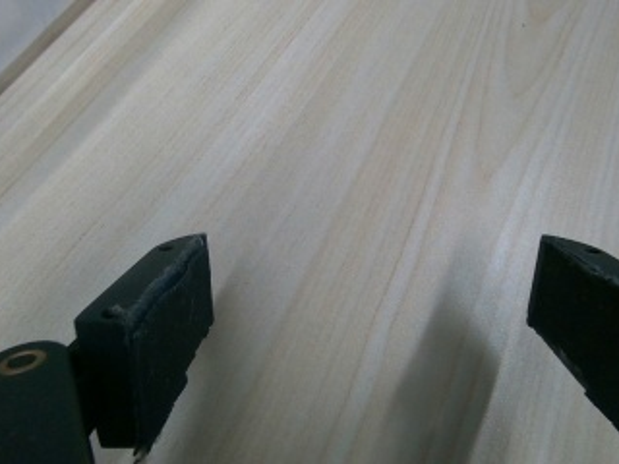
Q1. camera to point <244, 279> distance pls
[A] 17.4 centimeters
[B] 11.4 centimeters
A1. B

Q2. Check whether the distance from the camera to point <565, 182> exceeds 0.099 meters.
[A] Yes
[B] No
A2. A

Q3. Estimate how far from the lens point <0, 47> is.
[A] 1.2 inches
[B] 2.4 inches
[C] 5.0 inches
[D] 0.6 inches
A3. C

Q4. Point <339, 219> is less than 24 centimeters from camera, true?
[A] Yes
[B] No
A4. A

